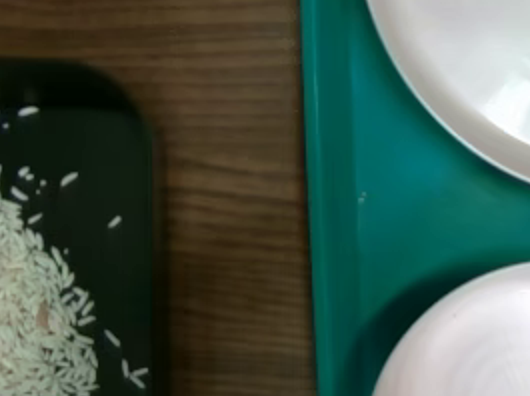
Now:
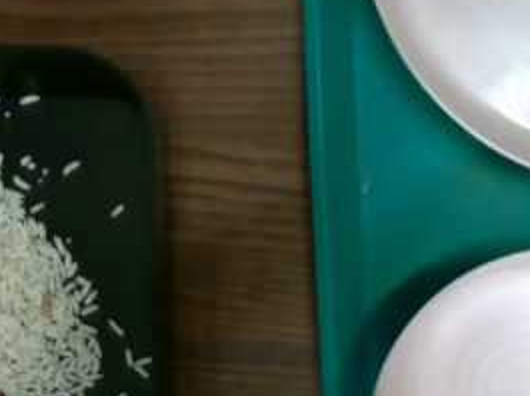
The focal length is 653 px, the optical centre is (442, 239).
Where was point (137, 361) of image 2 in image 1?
[133, 371]
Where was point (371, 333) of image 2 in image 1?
[367, 343]
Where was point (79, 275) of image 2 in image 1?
[75, 285]
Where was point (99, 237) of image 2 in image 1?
[96, 248]
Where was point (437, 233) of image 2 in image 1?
[432, 244]
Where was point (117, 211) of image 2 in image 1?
[114, 222]
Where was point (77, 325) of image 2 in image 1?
[73, 335]
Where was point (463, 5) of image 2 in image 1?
[459, 18]
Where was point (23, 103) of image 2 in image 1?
[21, 114]
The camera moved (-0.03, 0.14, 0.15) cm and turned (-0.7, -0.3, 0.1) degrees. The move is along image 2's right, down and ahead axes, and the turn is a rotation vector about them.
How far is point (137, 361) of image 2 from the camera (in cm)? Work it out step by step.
In image 1: (133, 371)
Lens distortion: small
Corrected for the turn = (133, 371) rotated by (0.7, 0.3, -0.1) degrees = (138, 363)
Shift in y = 363 - 361 = 2 px, too small to triangulate
Depth ≈ 23.6 cm
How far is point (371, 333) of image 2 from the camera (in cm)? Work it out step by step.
In image 1: (367, 343)
Lens distortion: small
Corrected for the turn = (367, 343) rotated by (0.7, 0.3, -0.1) degrees = (371, 335)
Shift in y = 335 - 333 = 2 px, too small to triangulate
Depth ≈ 24.6 cm
